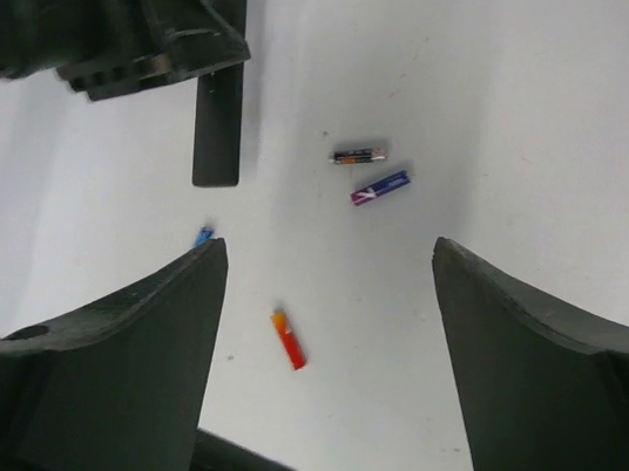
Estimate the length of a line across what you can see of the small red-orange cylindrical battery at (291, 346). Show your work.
Real span: about 4.5 cm
Endpoints: (275, 311), (301, 367)
Span in the image = sqrt((301 - 275)^2 + (367 - 311)^2) = 62 px
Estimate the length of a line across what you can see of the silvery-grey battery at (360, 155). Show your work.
Real span: about 4.3 cm
Endpoints: (329, 158), (386, 154)
Span in the image = sqrt((386 - 329)^2 + (158 - 154)^2) = 57 px
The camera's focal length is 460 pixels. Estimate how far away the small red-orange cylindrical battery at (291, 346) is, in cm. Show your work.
Depth = focal length * real span / span in the image = 460 * 4.5 / 62 = 33.4 cm
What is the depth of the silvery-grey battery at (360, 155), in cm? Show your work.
Depth = focal length * real span / span in the image = 460 * 4.3 / 57 = 34.7 cm
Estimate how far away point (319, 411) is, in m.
0.334
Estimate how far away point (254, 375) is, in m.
0.354
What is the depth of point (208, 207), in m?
0.381
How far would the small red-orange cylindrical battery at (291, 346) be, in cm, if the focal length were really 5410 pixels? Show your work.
Depth = focal length * real span / span in the image = 5410 * 4.5 / 62 = 392.7 cm
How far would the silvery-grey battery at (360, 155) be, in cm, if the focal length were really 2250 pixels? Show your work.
Depth = focal length * real span / span in the image = 2250 * 4.3 / 57 = 169.7 cm
